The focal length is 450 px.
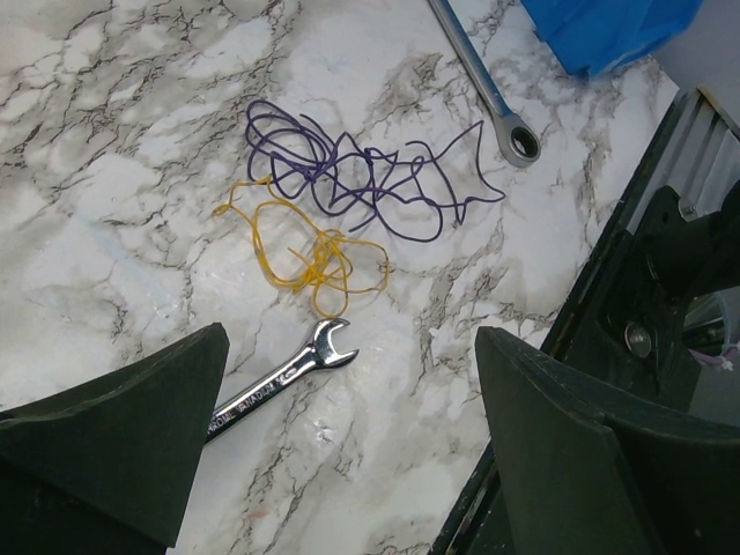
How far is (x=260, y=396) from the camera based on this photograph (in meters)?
0.230

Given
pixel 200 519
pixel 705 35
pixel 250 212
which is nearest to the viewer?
pixel 200 519

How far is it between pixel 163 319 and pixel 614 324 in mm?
326

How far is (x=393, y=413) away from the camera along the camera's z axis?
264 mm

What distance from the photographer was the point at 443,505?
0.260 metres

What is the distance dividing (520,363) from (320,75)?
26.9cm

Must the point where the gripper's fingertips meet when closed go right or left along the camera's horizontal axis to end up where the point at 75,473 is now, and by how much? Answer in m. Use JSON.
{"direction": "left", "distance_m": 0.041}

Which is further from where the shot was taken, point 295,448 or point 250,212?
point 250,212

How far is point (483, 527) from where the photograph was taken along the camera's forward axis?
0.868 feet

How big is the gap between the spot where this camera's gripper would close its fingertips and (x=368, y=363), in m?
0.120

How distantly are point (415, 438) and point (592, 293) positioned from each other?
20.2 centimetres

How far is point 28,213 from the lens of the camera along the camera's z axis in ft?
0.696

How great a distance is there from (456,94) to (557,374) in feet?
1.041

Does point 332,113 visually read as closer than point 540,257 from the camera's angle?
Yes

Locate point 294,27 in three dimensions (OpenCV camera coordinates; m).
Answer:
(-0.055, -0.179, 0.314)

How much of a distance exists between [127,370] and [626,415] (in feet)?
0.335

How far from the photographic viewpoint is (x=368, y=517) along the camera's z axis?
240 mm

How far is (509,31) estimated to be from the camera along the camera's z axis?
16.75 inches

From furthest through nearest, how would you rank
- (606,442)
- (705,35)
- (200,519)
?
(705,35) > (200,519) > (606,442)

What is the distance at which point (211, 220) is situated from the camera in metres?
0.250

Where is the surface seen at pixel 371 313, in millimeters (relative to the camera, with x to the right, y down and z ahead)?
(-1, 19, 276)

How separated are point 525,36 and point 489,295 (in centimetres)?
28.0

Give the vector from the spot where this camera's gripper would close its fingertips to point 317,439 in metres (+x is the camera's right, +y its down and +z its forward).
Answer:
(-0.023, 0.065, 0.091)

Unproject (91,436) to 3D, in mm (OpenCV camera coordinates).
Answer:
(-47, 26, 75)

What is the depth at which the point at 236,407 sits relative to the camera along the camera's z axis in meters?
0.223

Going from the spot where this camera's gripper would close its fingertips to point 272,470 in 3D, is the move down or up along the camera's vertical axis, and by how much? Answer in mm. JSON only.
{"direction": "down", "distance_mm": 75}
